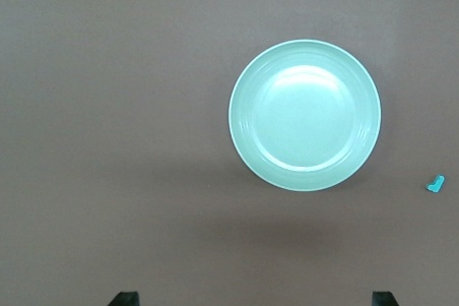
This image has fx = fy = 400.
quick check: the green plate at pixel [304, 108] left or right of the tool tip right
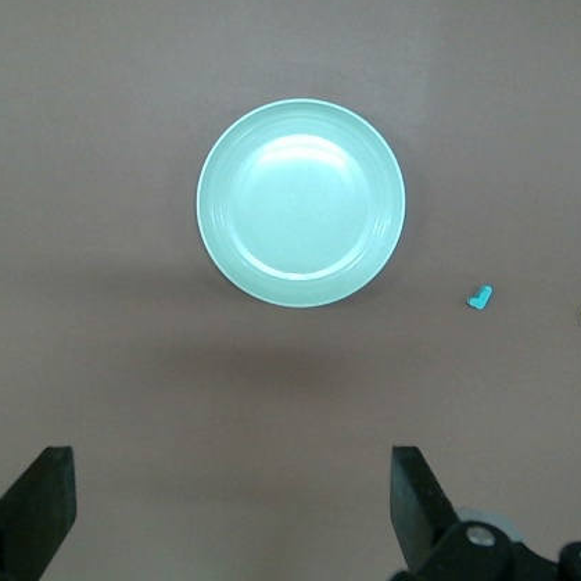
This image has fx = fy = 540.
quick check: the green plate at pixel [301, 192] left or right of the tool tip right
